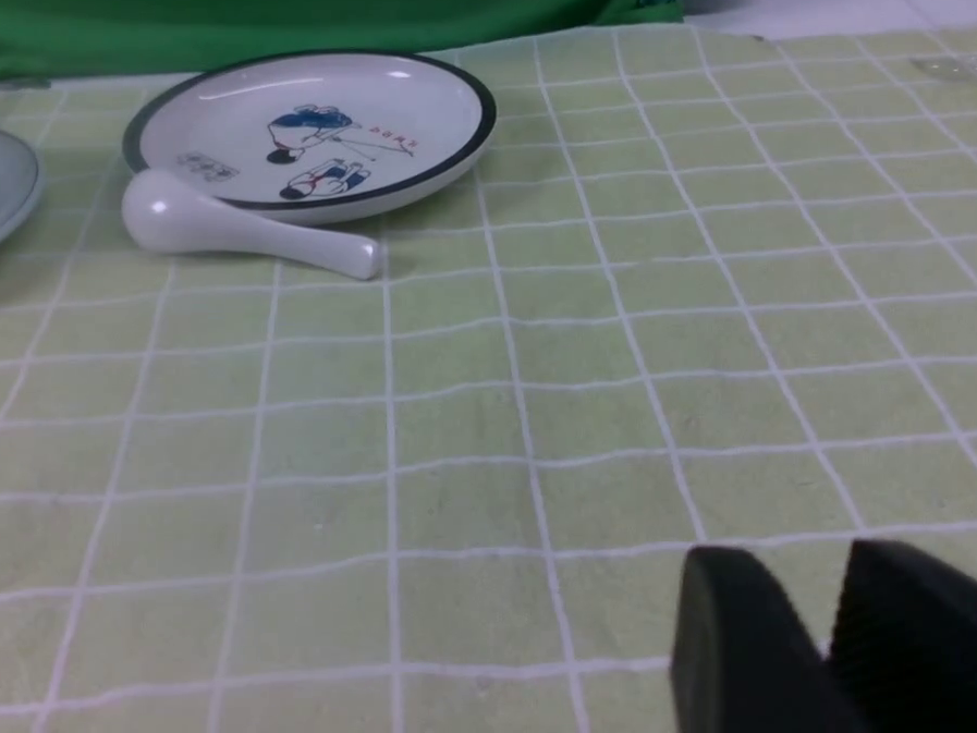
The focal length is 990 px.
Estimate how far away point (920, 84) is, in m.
0.557
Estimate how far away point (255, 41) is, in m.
0.622
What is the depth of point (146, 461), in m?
0.348
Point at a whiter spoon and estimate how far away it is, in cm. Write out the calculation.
Location: (178, 219)
Edge pixels: (123, 199), (363, 279)
Span in pixels = √((363 - 123)² + (279 - 199)²) = 253 px
True span ≈ 12.0 cm
Distance from the camera = focal length × true span / span in pixels = 990 × 12.0 / 253 = 47.0 cm
